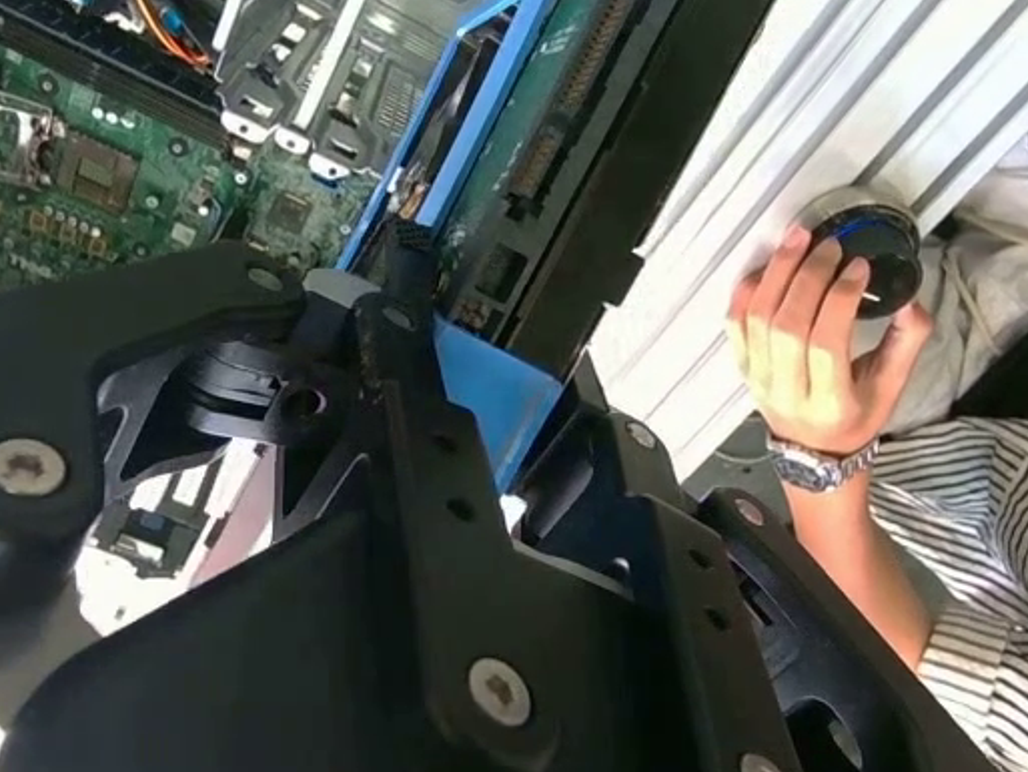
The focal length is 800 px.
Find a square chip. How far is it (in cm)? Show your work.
Position in the image: (97, 173)
Endpoints: (61, 159), (131, 188)
Apparent size = √((131 - 61)² + (188 - 159)²) = 76 px
Physical size ≈ 4.2 cm
Distance from the camera = focal length × physical size / apparent size = 800 × 4.2 / 76 = 44.2 cm
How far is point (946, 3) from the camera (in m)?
0.398
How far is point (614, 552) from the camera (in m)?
0.102
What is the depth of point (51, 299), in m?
0.086
